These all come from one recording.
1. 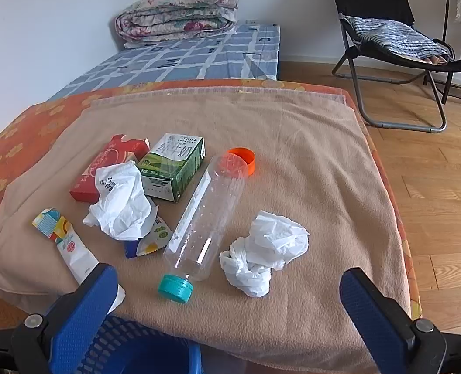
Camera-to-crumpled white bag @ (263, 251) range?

10.4 inches from the camera.

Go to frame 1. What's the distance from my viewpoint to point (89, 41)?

It's about 46.3 inches away.

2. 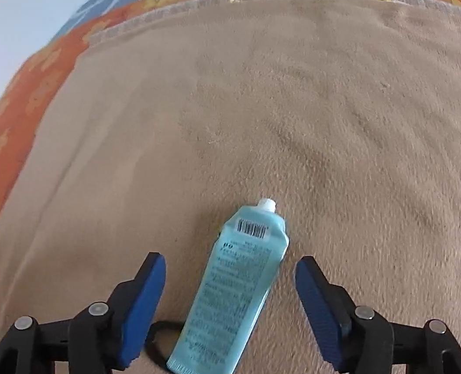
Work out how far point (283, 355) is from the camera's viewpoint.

It's roughly 4.6 inches from the lens.

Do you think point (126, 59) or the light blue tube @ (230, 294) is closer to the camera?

The light blue tube @ (230, 294), it seems.

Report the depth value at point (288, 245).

It's about 5.5 inches away.

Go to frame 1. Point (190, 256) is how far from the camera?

The depth is 11.7 inches.

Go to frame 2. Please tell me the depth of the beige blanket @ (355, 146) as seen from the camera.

That's 5.9 inches.

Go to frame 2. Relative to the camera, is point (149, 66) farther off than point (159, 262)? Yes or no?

Yes

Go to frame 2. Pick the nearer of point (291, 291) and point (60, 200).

Point (291, 291) is closer to the camera.

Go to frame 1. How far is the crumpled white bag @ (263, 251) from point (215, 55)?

Roughly 38.3 inches in a straight line.

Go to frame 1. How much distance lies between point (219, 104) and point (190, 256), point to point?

Looks like 14.3 inches.

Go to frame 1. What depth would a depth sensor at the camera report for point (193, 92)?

Roughly 24.4 inches from the viewpoint.

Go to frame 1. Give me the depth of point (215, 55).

Its depth is about 40.0 inches.

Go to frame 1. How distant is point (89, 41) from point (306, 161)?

About 55.9 inches apart.

